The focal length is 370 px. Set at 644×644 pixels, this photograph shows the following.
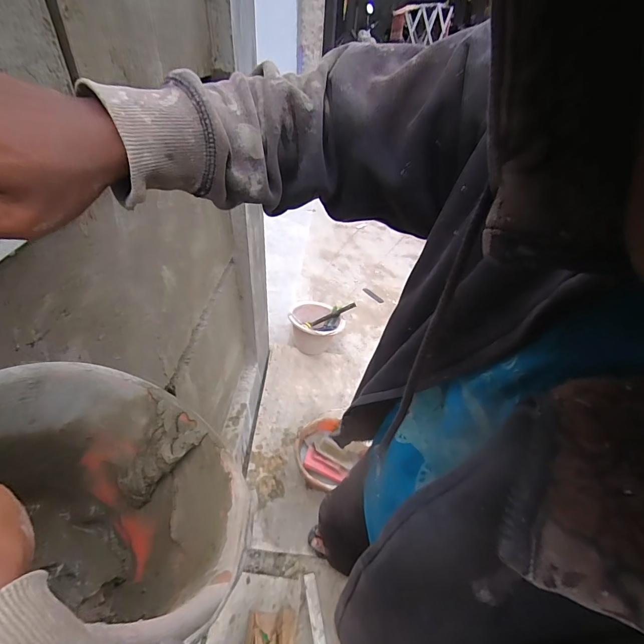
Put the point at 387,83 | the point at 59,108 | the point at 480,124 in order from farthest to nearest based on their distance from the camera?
the point at 387,83, the point at 480,124, the point at 59,108

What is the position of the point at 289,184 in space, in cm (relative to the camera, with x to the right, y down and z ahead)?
(-2.9, -12.4, 33.1)

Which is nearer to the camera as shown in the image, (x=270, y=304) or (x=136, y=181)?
(x=136, y=181)

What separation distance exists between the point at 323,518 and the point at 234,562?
0.627 metres

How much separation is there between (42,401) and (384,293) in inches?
70.51

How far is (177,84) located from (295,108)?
85 millimetres

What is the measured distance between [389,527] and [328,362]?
1.269 meters

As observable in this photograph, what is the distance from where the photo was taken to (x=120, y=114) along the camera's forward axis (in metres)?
0.215

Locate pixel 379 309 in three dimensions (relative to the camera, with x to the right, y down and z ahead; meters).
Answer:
(0.293, -0.065, 1.871)

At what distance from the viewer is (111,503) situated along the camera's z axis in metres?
0.389

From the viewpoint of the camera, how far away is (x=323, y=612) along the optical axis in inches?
39.60

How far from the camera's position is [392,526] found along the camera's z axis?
297mm

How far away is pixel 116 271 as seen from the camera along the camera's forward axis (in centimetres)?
52.7

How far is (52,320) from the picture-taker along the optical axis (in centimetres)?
40.7

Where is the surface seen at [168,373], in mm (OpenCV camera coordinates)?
(-296, 99, 713)

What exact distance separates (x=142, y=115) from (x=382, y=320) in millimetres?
1635

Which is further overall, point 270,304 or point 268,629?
point 270,304

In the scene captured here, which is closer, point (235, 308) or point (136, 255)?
point (136, 255)

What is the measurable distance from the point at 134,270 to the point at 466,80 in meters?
0.511

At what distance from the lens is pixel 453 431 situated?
28.3 centimetres

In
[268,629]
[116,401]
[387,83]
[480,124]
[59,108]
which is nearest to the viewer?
[59,108]

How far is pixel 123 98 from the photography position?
221 millimetres

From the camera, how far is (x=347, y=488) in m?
0.664
